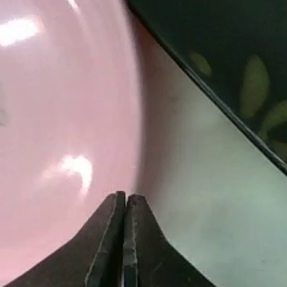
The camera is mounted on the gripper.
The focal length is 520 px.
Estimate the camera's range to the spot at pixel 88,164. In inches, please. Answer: Close to 8.1 inches.
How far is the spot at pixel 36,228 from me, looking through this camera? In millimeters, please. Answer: Maybe 223 millimeters.
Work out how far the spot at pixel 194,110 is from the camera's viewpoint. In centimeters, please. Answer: Its depth is about 19.7 centimeters.
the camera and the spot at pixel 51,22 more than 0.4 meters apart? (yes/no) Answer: no
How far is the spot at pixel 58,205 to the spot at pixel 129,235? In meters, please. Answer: ~0.108 meters
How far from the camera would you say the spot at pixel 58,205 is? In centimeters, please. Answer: 21.6 centimeters.
